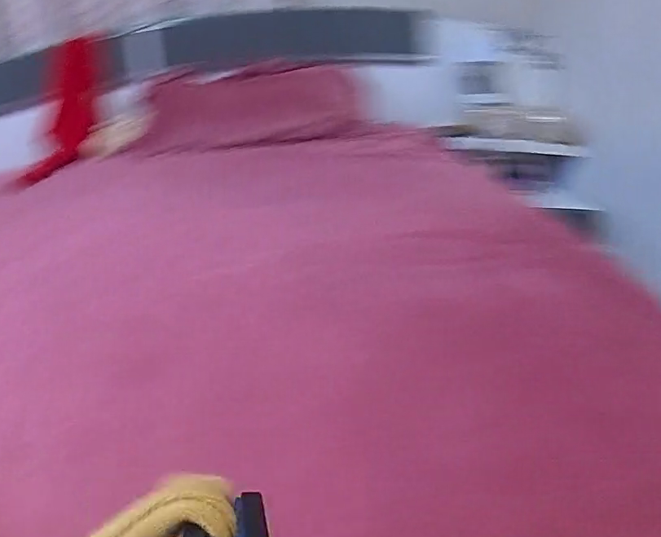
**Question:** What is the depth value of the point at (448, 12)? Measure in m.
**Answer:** 1.60 meters.

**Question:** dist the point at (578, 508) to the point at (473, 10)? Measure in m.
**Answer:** 1.79 meters.

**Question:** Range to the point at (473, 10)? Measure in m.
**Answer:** 1.61 meters.

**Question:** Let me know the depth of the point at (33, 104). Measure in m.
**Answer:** 1.46 meters.

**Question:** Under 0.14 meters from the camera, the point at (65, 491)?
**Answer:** No.

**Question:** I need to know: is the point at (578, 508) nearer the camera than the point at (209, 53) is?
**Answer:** Yes.

